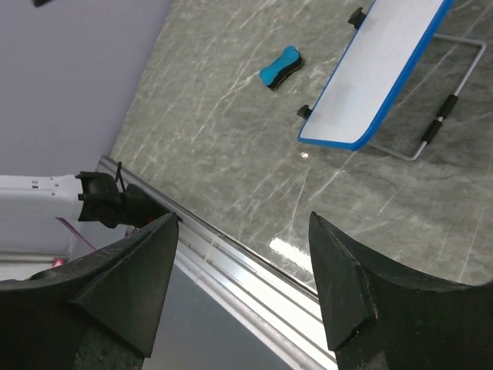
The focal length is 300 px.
<question>What's the approach-axis offset to the whiteboard at (382, 54) from the fingertips?
A. 296 millimetres B. 458 millimetres C. 709 millimetres D. 191 millimetres</question>
<answer>D</answer>
<question>Does the thin metal stand leg at (447, 107) appear on the left or right relative to the tool tip?
A. left B. right</question>
<answer>B</answer>
<question>Please say distance from gripper finger tip until the small blue eraser block at (290, 62).
A. 203 millimetres B. 391 millimetres</question>
<answer>B</answer>
<question>If we only count the gripper's forward direction, how far is the black grip at (434, 129) from the fingertips?
A. 100 millimetres B. 184 millimetres C. 54 millimetres</question>
<answer>B</answer>
<question>For alignment with the black grip at (434, 129), is a rightward move of the end effector required?
A. No B. Yes</question>
<answer>B</answer>
<question>What side-to-side motion aligns the claw with the whiteboard at (382, 54)?
A. right 125 millimetres B. left 125 millimetres</question>
<answer>A</answer>
